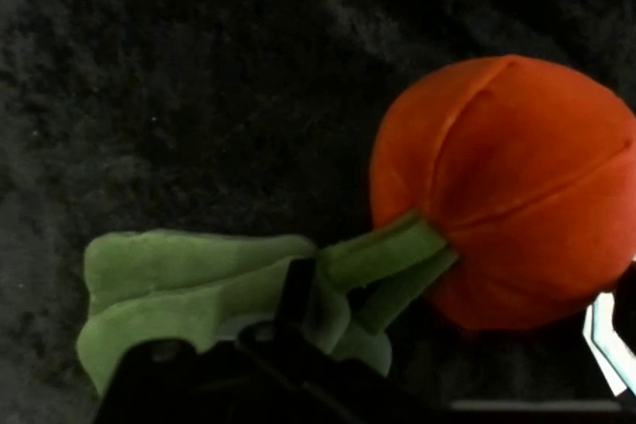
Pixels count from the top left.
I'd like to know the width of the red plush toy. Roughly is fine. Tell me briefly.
2 inches wide.
